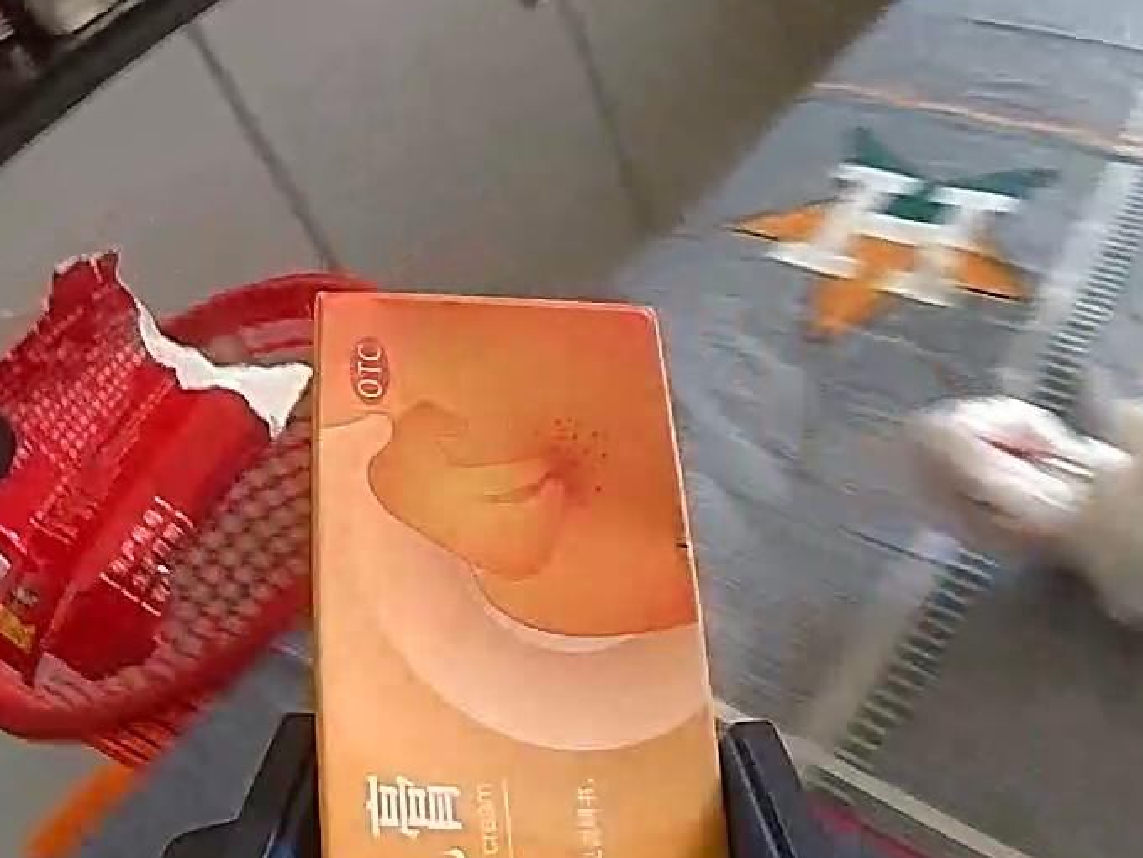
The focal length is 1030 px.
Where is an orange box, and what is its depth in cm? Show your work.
Location: (523, 796)
Endpoints: (320, 725), (707, 701)
Size in pixels = sqrt((707 - 320)^2 + (725 - 701)^2) = 388 px
Actual size: about 4.2 cm
Distance = focal length * actual size / size in pixels = 1030 * 4.2 / 388 = 11.1 cm
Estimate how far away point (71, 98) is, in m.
0.724
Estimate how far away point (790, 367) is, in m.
0.277
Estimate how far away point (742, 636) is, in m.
0.227
